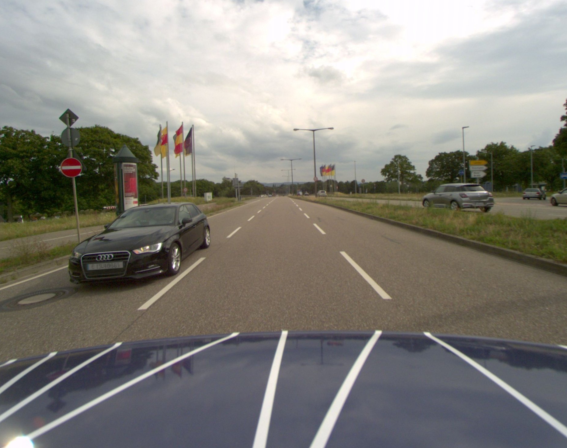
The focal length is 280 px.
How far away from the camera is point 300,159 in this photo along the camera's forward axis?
7229 cm

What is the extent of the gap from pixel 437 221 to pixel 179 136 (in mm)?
67041

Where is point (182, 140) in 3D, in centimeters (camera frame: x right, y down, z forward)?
(-2485, -2068, 6624)

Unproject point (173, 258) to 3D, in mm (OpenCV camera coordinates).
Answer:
(-2133, 642, 5497)

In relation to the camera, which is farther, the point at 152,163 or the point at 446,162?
the point at 446,162

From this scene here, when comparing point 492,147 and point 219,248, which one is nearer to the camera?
point 219,248

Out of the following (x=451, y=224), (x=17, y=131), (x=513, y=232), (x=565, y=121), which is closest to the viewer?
(x=513, y=232)

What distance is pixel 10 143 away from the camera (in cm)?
3239

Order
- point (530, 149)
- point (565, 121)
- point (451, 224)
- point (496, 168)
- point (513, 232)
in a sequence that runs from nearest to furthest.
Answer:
point (513, 232), point (451, 224), point (565, 121), point (530, 149), point (496, 168)

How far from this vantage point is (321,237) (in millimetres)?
10395

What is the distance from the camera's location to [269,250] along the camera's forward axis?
8.08 m

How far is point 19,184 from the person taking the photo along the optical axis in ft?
120

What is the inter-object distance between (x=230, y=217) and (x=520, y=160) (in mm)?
58376

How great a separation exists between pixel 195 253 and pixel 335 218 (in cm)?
1062

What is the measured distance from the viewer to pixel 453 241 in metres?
7.84

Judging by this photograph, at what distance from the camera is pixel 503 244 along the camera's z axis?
22.9 feet

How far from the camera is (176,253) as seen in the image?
575 centimetres

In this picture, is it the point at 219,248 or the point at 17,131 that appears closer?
the point at 219,248

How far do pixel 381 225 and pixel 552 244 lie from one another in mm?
6544

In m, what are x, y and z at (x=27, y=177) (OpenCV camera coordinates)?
(-31.21, -5.69, 33.55)

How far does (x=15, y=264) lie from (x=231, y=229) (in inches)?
290

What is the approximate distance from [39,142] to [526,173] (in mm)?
76184

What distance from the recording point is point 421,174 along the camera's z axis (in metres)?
69.0
